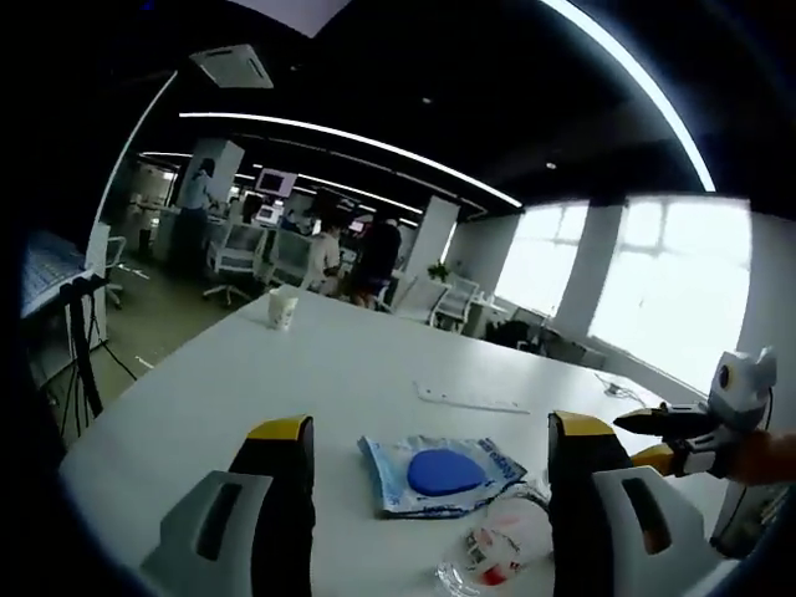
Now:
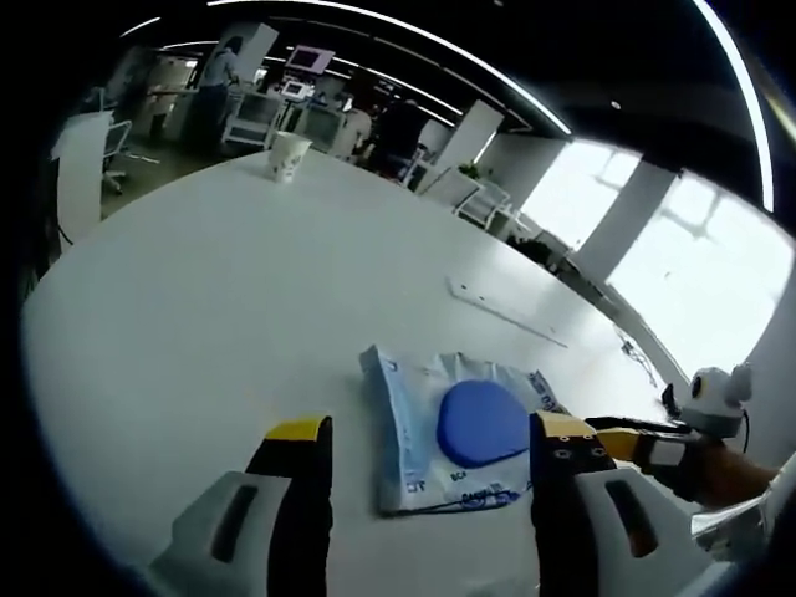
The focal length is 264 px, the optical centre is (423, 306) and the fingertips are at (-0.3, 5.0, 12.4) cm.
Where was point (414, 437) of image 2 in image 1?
[392, 479]
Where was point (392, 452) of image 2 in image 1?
[378, 485]
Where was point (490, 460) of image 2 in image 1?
[446, 492]
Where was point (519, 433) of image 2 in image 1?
[467, 476]
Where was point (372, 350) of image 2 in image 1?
[363, 438]
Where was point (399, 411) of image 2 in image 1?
[382, 467]
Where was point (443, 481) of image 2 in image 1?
[411, 501]
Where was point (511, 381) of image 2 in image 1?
[463, 447]
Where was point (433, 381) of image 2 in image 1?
[402, 452]
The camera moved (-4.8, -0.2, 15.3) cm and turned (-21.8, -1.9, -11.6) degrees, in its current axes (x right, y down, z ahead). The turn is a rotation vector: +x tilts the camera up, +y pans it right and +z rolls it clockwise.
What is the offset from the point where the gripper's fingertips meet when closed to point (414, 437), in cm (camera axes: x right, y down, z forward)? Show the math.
In image 1: (392, 479)
Lens distortion: too large to triangulate
Estimated depth ≈ 14.7 cm
Right of the camera ≈ -0.6 cm
Down from the camera ≈ 8.1 cm
From the fingertips = (right, down, depth) − fingertips = (-0.6, 8.1, 14.7) − (-0.3, 5.0, 12.4) = (-0.3, 3.1, 2.3) cm
Between the fingers? no
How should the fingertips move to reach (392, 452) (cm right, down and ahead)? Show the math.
In image 1: (378, 485)
Lens distortion: too large to triangulate
Estimated depth ≈ 13.0 cm
Right of the camera ≈ -1.7 cm
Down from the camera ≈ 8.1 cm
From the fingertips = (right, down, depth) − fingertips = (-1.7, 8.1, 13.0) − (-0.3, 5.0, 12.4) = (-1.4, 3.1, 0.6) cm
Between the fingers? no
